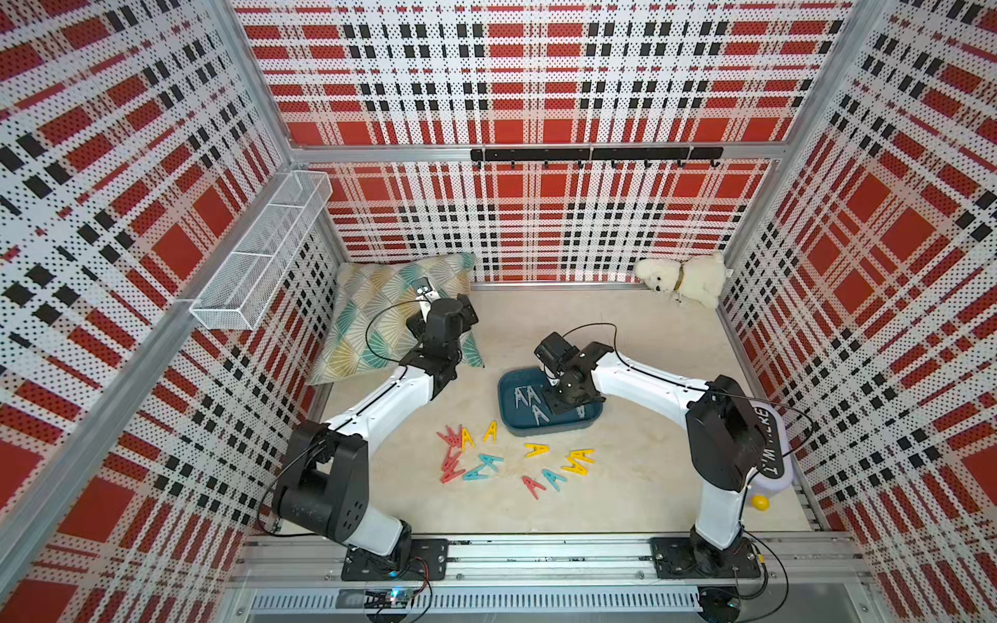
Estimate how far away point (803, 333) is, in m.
0.903
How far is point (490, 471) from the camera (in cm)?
86.8
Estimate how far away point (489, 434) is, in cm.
91.1
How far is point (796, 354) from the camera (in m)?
0.930
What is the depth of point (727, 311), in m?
1.232
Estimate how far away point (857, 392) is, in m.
0.761
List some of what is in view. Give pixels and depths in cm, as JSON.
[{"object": "grey clothespin", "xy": [539, 414], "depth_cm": 94.4}, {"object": "red clothespin", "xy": [449, 461], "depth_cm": 86.9}, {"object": "teal clothespin", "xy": [473, 475], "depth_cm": 85.3}, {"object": "teal clothespin", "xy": [552, 477], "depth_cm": 84.9}, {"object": "teal clothespin", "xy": [488, 459], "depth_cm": 87.6}, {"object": "red clothespin", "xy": [530, 483], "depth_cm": 84.2}]
